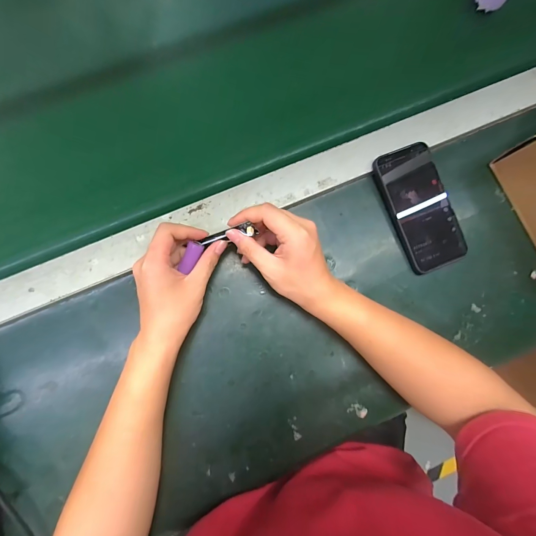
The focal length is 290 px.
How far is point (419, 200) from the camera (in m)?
0.384
